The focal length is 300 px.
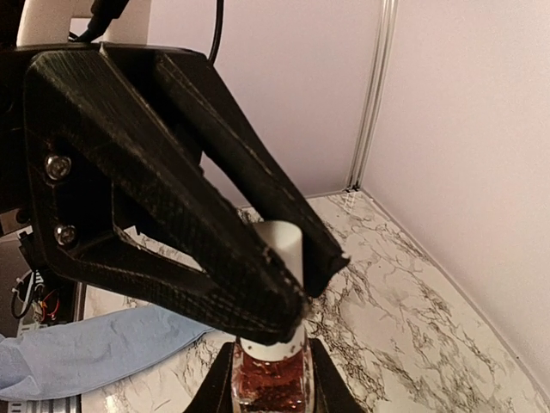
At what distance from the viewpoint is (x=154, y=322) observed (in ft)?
1.286

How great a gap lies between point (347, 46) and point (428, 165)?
347mm

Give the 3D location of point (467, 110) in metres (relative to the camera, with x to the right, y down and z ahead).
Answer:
(0.401, -0.187, 0.478)

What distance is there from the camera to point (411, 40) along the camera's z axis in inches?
22.61

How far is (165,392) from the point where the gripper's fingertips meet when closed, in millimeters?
348

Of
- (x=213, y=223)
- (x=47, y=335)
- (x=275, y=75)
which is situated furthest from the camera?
(x=275, y=75)

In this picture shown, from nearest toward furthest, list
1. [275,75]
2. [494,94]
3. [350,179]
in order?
[494,94]
[275,75]
[350,179]

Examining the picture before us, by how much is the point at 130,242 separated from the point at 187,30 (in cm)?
57.6

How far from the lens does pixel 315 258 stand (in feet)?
0.217

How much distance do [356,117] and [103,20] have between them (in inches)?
30.37

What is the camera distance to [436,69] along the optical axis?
53.1 cm

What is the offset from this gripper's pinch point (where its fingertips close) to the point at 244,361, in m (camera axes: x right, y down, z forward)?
(-0.007, -0.012, -0.026)

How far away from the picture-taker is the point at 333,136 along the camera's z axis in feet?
2.533

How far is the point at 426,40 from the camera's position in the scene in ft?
1.745

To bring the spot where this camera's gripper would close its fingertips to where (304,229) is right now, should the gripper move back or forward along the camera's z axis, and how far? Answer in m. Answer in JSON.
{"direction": "back", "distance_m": 0.028}

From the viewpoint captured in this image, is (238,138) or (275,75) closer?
(238,138)

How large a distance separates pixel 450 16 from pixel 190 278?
69.4 centimetres

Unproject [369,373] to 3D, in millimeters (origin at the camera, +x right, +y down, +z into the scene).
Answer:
(155, 254, 378)

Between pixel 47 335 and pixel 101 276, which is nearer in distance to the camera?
pixel 101 276

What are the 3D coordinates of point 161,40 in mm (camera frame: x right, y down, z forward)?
(-211, -327, 504)

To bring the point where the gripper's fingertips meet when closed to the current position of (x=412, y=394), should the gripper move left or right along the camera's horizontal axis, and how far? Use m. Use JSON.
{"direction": "right", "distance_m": 0.216}

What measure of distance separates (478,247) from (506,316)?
156mm

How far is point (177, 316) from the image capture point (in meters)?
0.402

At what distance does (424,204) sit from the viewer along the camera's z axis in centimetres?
62.7

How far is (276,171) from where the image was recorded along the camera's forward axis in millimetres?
69

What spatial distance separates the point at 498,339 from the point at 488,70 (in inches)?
20.20

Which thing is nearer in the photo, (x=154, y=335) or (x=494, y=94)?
(x=154, y=335)
